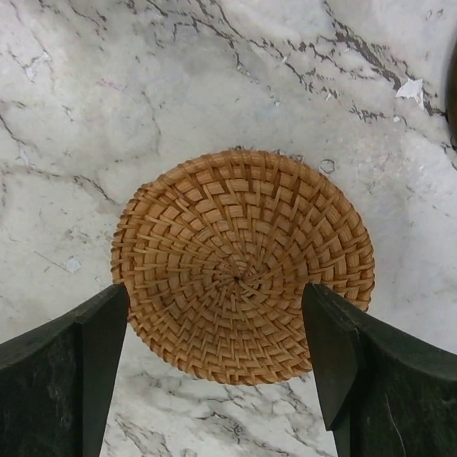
Give the distance from the end effector fingertips to the woven coaster at (221,242). [cm] Roughly is fine.
=> 2 cm.
